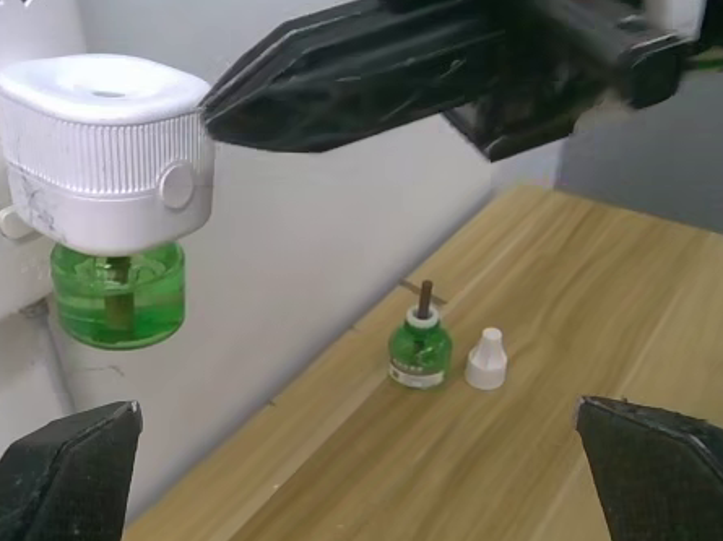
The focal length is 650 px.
more remote of the green liquid bottle and the white cap: white cap
true length of the white cap (cm): 4.3
required jaw opening for the white cap (cm): 2.6
